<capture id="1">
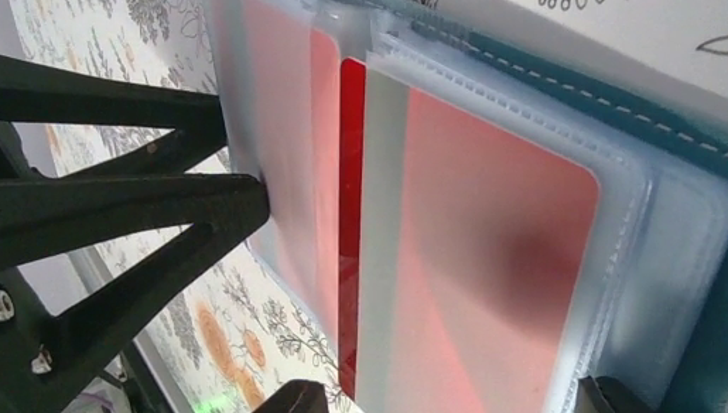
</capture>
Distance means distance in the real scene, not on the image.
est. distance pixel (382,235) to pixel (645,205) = 5.9 centimeters
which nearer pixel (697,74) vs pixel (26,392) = Pixel (697,74)
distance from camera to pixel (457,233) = 10.4 centimeters
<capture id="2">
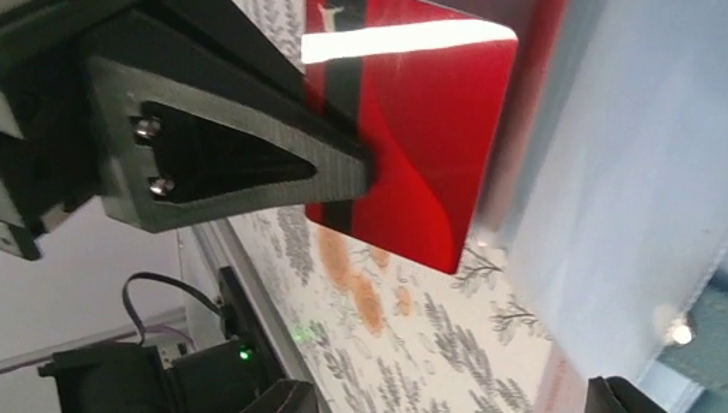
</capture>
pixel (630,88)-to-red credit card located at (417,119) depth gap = 3.8 centimeters
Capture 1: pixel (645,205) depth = 7.4 centimeters
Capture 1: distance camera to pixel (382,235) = 12.4 centimeters
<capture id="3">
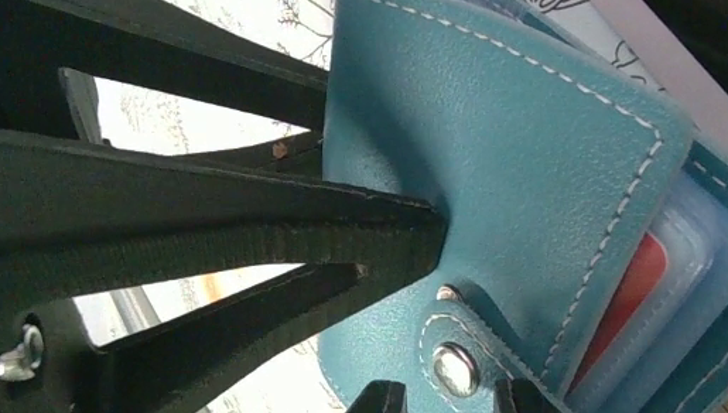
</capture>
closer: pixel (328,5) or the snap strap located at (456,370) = The snap strap located at (456,370)
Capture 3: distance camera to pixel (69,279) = 7.7 centimeters
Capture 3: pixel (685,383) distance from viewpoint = 7.5 centimeters
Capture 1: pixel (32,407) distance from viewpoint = 15.6 centimeters
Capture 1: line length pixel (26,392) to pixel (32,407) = 0.6 centimeters
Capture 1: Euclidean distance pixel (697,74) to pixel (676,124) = 0.7 centimeters
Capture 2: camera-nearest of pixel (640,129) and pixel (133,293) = Pixel (640,129)
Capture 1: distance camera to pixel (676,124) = 7.3 centimeters
